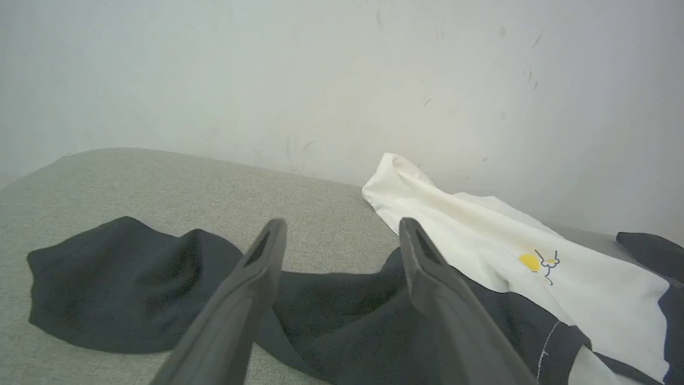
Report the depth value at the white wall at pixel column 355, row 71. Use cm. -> 50.5 centimetres
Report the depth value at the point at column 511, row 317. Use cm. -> 20.6 centimetres
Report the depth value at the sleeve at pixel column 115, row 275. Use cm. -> 21.0 centimetres
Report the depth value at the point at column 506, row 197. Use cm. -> 61.4 centimetres
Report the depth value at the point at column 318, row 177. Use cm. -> 61.0 centimetres
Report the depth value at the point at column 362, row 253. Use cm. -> 28.7 centimetres
